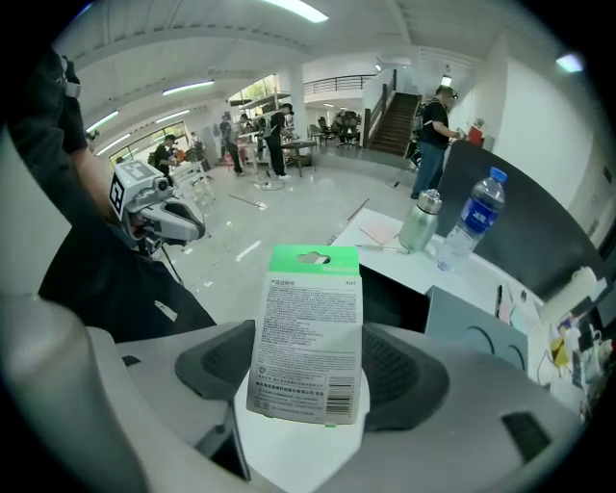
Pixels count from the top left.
depth of the spot at (246,126)
A) 20.1 feet B) 92.2 feet C) 9.4 feet D) 43.0 feet
-> C
From the camera's point of view, how much farther is the spot at (255,186) than the bandage box at (309,332)?
A) 8.0 feet B) 14.6 feet
-> A
For this image, is the spot at (403,161) less than 20 feet away from the camera?
A) No B) Yes
-> B
